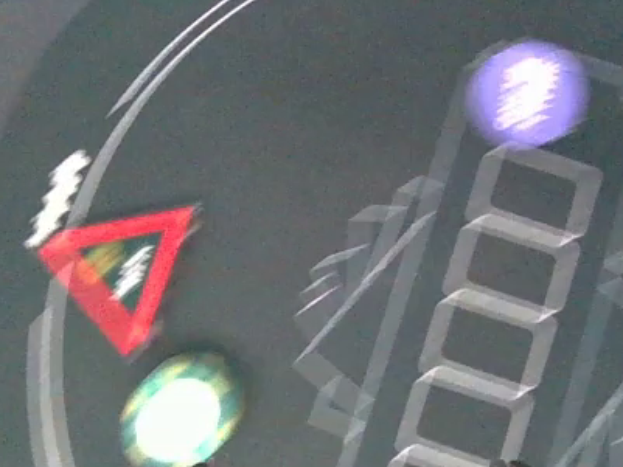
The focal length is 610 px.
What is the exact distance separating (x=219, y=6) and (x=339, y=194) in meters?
0.106

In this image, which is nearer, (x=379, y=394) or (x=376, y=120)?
(x=379, y=394)

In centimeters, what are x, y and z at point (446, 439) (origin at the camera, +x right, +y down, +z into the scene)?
(5.8, 8.9, 25.4)

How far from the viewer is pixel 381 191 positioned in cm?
27.5

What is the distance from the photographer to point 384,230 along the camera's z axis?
27.1 centimetres

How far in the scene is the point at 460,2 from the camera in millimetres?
289

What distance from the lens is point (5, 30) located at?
299 mm

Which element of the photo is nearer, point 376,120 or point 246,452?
point 246,452

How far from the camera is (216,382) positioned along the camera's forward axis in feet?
0.825

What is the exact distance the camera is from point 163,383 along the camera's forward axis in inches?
9.60

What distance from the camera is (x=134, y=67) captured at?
291 mm

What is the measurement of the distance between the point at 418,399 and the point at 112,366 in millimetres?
135

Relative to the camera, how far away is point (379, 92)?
283mm

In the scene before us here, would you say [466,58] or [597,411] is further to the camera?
[466,58]

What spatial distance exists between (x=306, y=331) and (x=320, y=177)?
6.9 cm

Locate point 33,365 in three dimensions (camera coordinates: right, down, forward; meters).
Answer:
(-0.122, 0.058, 0.269)

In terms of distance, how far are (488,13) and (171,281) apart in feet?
0.626

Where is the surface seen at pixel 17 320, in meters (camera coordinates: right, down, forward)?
(-0.130, 0.039, 0.273)

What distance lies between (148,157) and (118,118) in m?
0.023

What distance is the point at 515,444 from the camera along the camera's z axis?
252 mm

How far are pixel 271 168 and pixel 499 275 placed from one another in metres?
0.113
